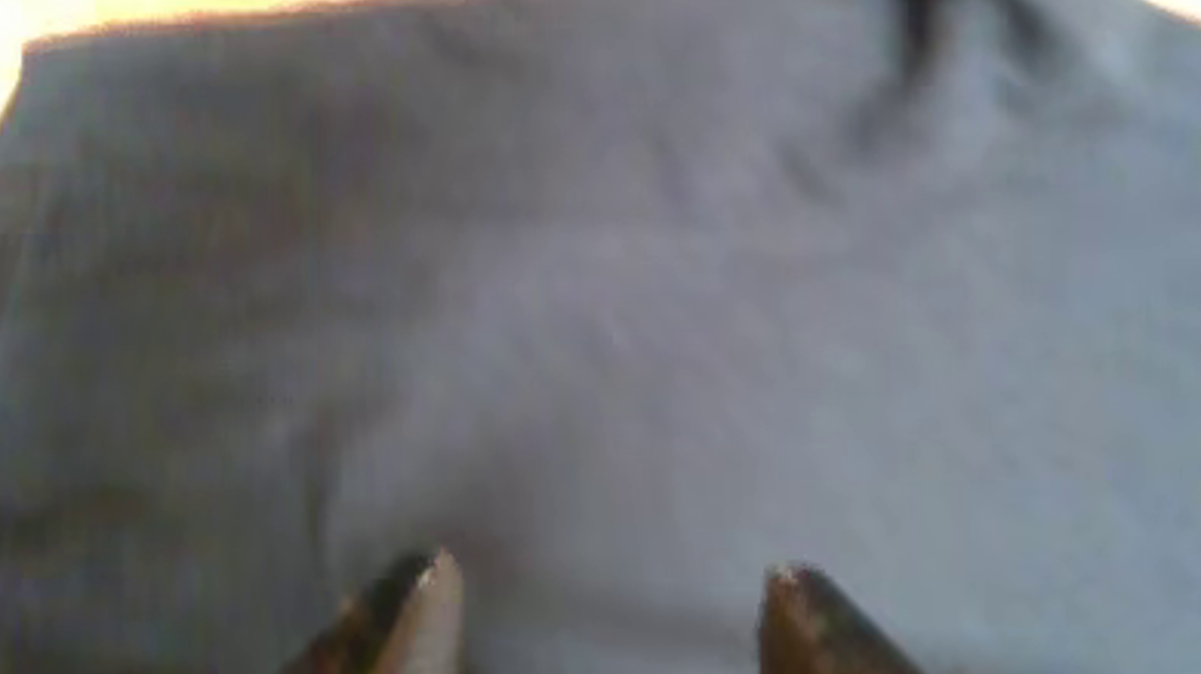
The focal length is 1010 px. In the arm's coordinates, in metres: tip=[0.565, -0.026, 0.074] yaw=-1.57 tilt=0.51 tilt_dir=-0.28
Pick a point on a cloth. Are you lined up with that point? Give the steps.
Cloth: pixel (876, 263)
Spot straight below the gripper: (543, 460)
Error right in the picture: about 0.059 m
Error up in the picture: about 0.034 m
Picture right, in the arm's axes = (cos(yaw), sin(yaw)) = (cos(-1.57), sin(-1.57)) = (0.001, -1.000)
Picture up, in the arm's axes = (-sin(yaw), cos(yaw)) = (1.000, 0.001)
Move = error right * picture right + error up * picture up = 0.059 * (0.001, -1.000) + 0.034 * (1.000, 0.001) = (0.034, -0.059) m
Goal = tip + move = (0.565, -0.026) + (0.034, -0.059) = (0.599, -0.085) m
Length of the move = sqrt(0.034^2 + (-0.059)^2) = 0.068 m
Lined up (within 0.02 m)? 0.068 >= 0.02, so no
